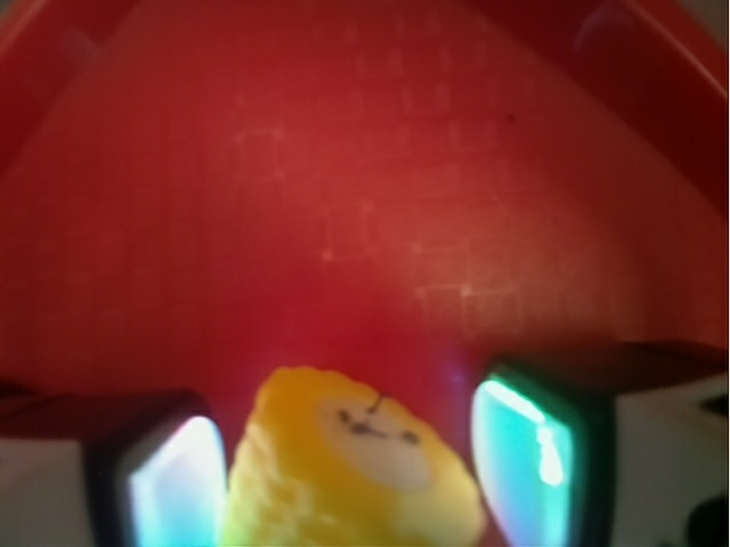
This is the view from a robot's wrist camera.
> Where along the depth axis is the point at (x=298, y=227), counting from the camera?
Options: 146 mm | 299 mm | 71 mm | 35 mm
71 mm
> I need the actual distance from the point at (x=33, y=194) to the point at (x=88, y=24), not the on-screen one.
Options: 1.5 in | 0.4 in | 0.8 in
1.5 in
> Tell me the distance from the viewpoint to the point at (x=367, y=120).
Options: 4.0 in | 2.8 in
2.8 in
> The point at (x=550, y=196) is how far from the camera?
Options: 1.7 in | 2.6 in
2.6 in
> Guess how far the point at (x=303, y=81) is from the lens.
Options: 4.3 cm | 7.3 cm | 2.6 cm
7.3 cm
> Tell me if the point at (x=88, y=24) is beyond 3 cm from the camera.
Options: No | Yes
Yes
